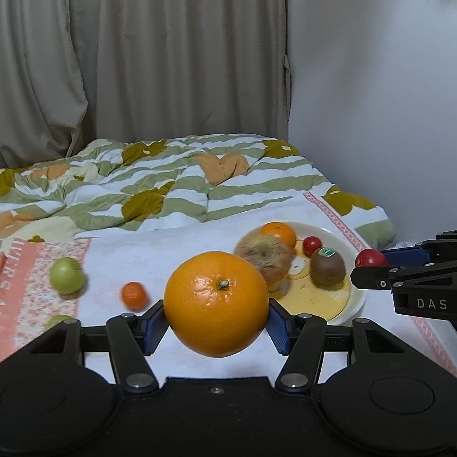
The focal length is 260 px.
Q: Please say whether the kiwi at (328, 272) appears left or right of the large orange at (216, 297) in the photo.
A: right
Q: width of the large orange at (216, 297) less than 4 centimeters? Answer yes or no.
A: no
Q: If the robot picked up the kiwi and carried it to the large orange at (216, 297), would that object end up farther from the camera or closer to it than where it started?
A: closer
